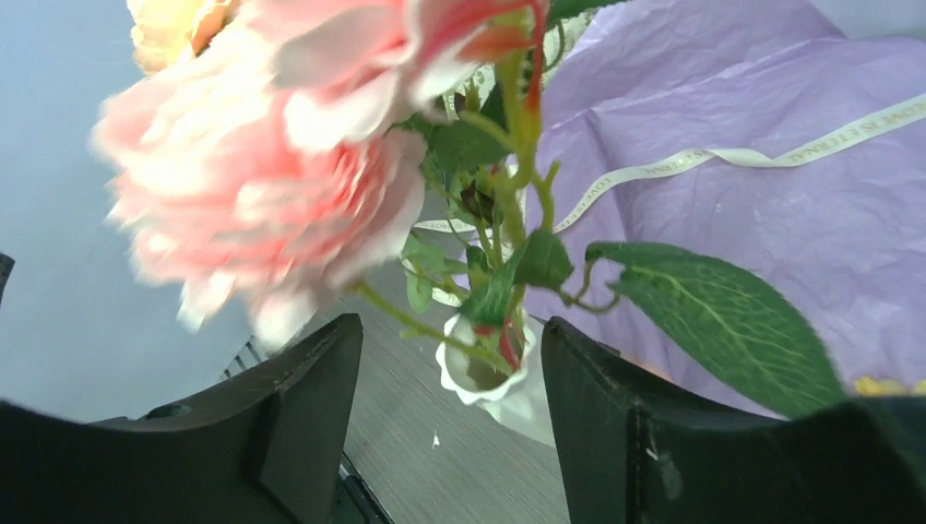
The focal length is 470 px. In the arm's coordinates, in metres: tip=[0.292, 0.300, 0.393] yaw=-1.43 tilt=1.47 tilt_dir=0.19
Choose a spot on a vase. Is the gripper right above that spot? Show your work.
Vase: pixel (509, 397)
Where the gripper would land: (447, 325)
Gap right in the picture ≈ -0.044 m, after correcting for the viewing angle (in raw pixels, the point is right of the landing spot)
Gap up in the picture ≈ 0.025 m, after correcting for the viewing angle (in raw pixels, the point is below the landing spot)
Picture right, in the arm's axes = (cos(yaw), sin(yaw)) = (cos(-1.43), sin(-1.43)) = (0.140, -0.990)
Picture up, in the arm's axes = (-sin(yaw), cos(yaw)) = (0.990, 0.140)
Move = gap right · picture right + gap up · picture up = -0.044 · (0.140, -0.990) + 0.025 · (0.990, 0.140) = (0.019, 0.047) m
New position = tip + move = (0.292, 0.300) + (0.019, 0.047) = (0.311, 0.347) m
Distance to move = √(0.019² + 0.047²) = 0.051 m
Lined up (within 0.02 m)? 0.051 ≥ 0.02, so no
